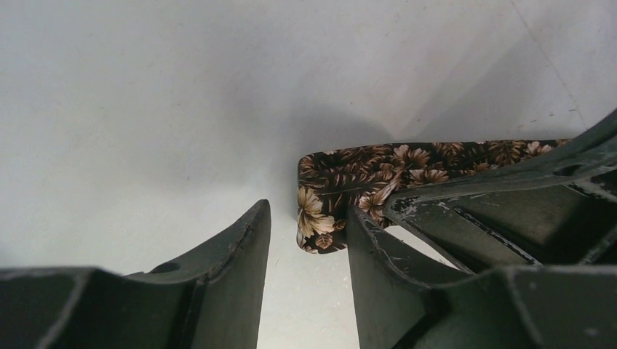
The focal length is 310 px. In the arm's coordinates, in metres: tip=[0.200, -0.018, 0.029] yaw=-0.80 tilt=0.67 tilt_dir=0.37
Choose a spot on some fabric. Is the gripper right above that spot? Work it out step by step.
Fabric: pixel (352, 176)
Where the gripper would land: (300, 205)
Error right in the image ≈ 0.029 m
Error up in the image ≈ 0.012 m
Image right, in the arm's axes = (cos(yaw), sin(yaw)) = (cos(-0.80), sin(-0.80)) = (0.697, -0.717)
Image up, in the arm's axes = (-sin(yaw), cos(yaw)) = (0.717, 0.697)
Move = error right × image right + error up × image up = 0.029 × (0.697, -0.717) + 0.012 × (0.717, 0.697) = (0.029, -0.012) m
New position = tip + move = (0.200, -0.018) + (0.029, -0.012) = (0.229, -0.030) m
Length of the move = √(0.029² + (-0.012)²) = 0.031 m
Lined up (within 0.02 m)? 0.031 ≥ 0.02, so no
